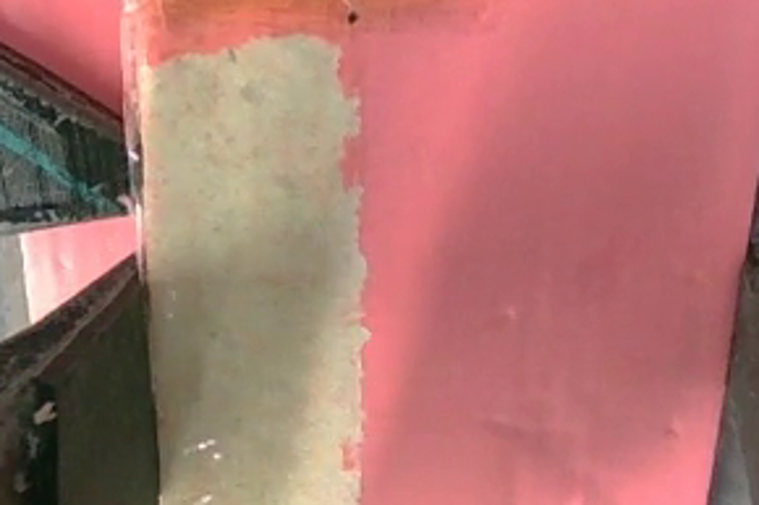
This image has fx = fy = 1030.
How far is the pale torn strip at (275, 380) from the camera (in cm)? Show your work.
Real size ≈ 2.5 cm
Edges: (155, 383), (359, 379)
Size in pixels = √((359 - 155)² + (383 - 379)²) = 204 px
Distance = focal length × real size / size in pixels = 1030 × 2.5 / 204 = 12.6 cm
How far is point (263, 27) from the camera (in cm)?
11.8
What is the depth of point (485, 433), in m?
0.137
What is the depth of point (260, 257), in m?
0.125
